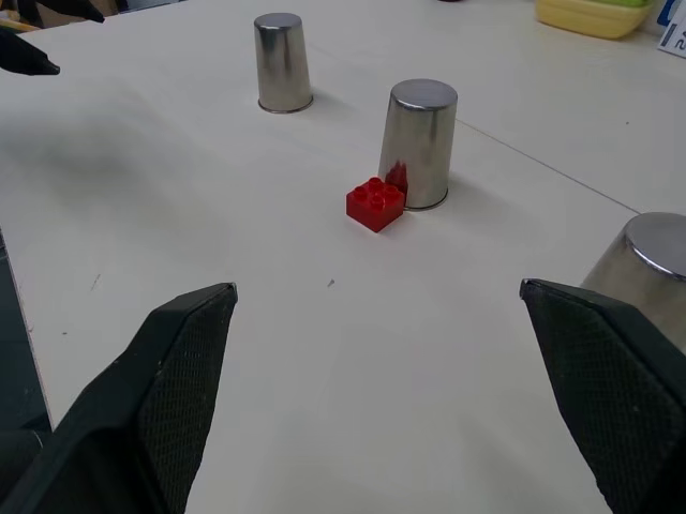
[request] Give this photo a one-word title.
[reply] Tabletop
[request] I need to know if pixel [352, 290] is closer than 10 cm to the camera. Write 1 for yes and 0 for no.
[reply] 0
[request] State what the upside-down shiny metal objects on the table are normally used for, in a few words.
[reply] Holding drinks
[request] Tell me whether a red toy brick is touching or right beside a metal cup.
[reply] Yes, it is
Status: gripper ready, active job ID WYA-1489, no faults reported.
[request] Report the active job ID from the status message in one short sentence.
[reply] The active job ID is WYA-1489.
